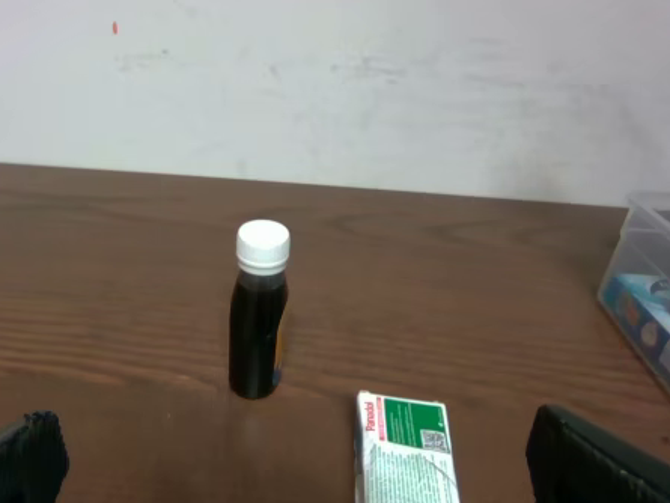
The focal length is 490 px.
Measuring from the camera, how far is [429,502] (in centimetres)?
23.3

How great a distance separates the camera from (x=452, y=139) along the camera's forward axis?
0.60 meters

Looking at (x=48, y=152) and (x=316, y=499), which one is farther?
(x=48, y=152)

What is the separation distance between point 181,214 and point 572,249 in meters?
0.42

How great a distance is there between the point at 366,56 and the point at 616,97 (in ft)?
0.95

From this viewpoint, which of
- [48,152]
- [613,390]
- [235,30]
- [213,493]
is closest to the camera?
[213,493]

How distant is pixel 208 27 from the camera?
1.718ft

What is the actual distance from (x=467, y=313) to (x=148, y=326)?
261 millimetres

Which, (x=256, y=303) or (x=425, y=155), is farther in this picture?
(x=425, y=155)

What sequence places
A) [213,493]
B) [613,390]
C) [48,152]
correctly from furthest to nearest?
[48,152]
[613,390]
[213,493]

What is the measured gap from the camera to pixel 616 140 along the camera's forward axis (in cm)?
61.5

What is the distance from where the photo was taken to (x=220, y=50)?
0.54m

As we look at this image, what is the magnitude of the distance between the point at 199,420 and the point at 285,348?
0.09 metres

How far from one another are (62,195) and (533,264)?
0.52 metres

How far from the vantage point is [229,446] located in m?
0.28

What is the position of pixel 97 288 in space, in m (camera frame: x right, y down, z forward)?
(-0.200, 0.031, 0.393)

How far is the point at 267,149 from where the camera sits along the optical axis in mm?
598

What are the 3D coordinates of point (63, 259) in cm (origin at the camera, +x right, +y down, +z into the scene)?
(-24.8, 0.7, 42.4)

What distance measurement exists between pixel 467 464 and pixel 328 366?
108 millimetres

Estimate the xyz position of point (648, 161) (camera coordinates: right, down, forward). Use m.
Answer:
(0.378, -0.109, 0.632)

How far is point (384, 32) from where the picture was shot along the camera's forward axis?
537 millimetres

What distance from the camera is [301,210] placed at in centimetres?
56.0

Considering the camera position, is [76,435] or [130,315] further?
[130,315]
